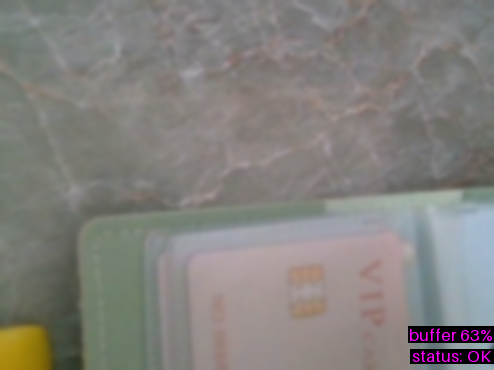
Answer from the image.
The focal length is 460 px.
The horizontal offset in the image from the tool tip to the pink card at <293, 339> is 0.2 inches to the right.
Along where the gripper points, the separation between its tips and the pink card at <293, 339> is 0.3 inches.
